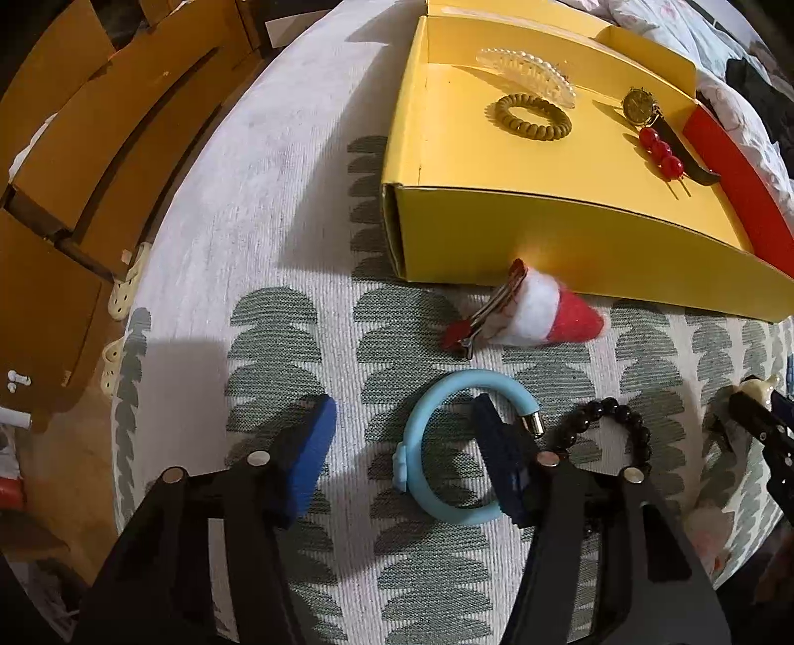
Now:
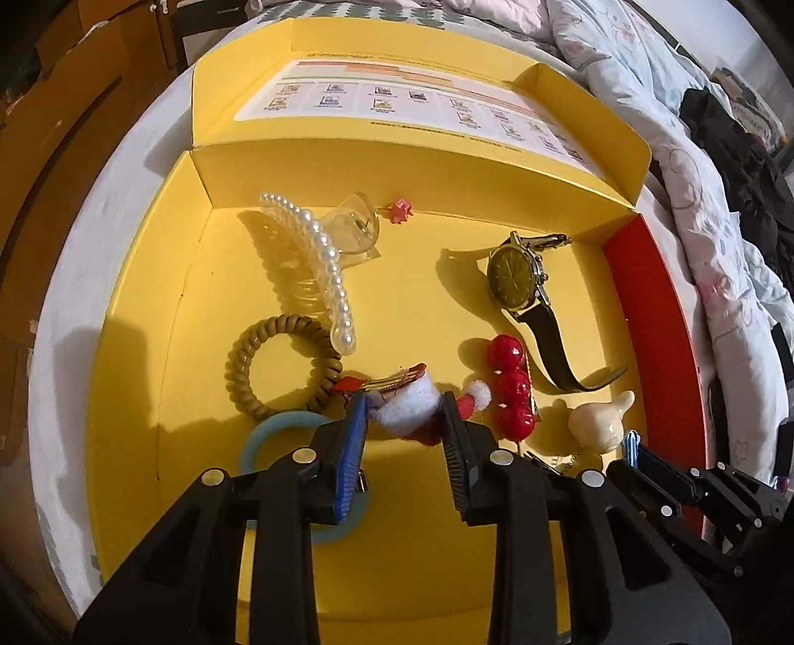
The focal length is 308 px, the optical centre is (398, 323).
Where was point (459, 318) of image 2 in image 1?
[617, 126]
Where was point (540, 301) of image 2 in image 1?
[658, 116]
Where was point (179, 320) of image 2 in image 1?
[429, 97]
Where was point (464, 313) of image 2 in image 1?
[619, 125]
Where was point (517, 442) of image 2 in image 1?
[677, 178]
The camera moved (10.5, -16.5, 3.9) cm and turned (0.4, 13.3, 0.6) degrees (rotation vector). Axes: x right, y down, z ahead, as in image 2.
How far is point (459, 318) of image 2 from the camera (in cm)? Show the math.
Same point in image 1: (617, 126)
Lens distortion: too large to triangulate
Estimated depth ≈ 16.9 cm
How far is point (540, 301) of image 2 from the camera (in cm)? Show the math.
Same point in image 1: (658, 116)
Lens distortion: too large to triangulate
Estimated depth ≈ 14.8 cm
